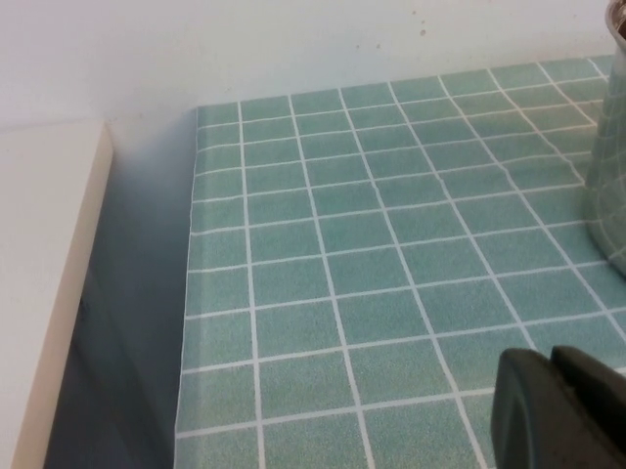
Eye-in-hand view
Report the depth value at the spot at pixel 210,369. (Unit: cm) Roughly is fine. That's 33 cm.
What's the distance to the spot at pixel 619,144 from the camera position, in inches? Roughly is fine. About 13 in from the camera.
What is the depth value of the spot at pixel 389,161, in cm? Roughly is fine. Looks like 49 cm.
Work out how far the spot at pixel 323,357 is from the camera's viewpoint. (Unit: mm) 332 mm from the camera.
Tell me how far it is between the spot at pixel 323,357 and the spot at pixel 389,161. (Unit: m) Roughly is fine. approx 0.21 m
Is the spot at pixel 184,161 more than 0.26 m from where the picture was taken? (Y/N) Y
